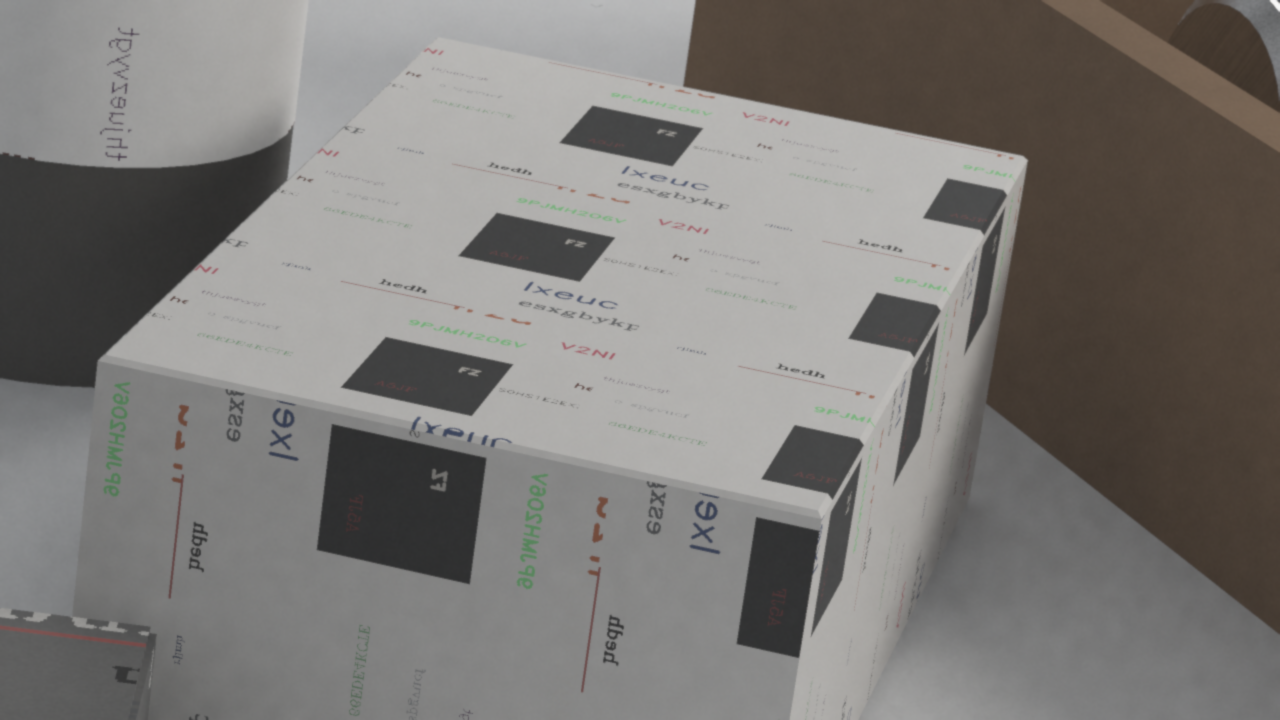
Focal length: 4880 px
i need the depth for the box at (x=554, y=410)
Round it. Looks like 68 cm.
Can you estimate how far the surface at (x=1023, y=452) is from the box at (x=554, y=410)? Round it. Just about 20 cm.
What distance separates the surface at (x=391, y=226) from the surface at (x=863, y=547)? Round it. My estimate is 9 cm.
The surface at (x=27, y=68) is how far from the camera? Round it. The surface at (x=27, y=68) sits about 81 cm away.
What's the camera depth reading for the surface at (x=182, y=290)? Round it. Estimated at 70 cm.
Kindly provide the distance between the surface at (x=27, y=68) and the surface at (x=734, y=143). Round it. roughly 12 cm
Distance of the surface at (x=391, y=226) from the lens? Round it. Estimated at 74 cm.
